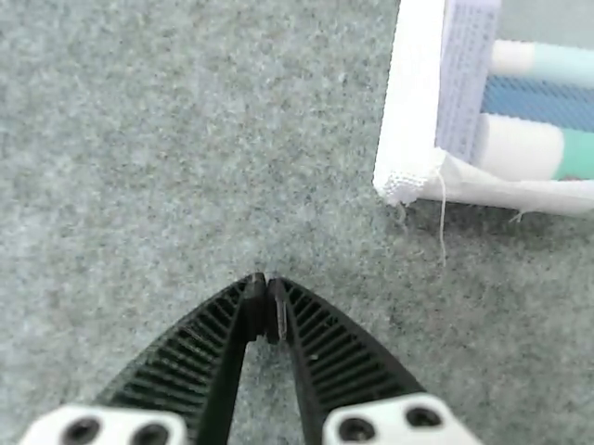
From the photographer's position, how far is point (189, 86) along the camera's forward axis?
0.135 meters

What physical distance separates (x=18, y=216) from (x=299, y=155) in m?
0.088

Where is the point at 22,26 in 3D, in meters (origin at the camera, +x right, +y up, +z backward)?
(-0.083, 0.060, -0.133)

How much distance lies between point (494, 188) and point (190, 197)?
8.9 cm

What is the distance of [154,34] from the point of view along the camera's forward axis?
135mm

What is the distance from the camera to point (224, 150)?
0.134 m

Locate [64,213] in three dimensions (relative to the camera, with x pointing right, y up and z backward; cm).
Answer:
(-6.8, 0.1, -13.0)

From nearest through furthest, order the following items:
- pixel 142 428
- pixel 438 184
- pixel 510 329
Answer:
pixel 142 428 < pixel 438 184 < pixel 510 329

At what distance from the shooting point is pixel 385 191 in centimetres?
12.3

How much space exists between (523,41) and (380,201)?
69mm

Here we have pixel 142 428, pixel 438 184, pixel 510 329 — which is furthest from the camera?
pixel 510 329

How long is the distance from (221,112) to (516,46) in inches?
3.69

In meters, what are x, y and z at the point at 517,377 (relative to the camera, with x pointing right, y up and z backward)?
(0.074, -0.051, -0.136)

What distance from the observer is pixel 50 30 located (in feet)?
0.436

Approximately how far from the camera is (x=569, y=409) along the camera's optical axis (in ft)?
0.448

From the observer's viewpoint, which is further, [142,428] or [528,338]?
[528,338]

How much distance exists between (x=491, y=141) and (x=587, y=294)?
65mm

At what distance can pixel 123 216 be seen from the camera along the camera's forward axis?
131mm

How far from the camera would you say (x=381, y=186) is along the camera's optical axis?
0.410ft

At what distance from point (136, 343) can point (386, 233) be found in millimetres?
85

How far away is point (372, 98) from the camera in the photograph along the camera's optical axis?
0.453 feet

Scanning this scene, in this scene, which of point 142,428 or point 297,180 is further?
point 297,180
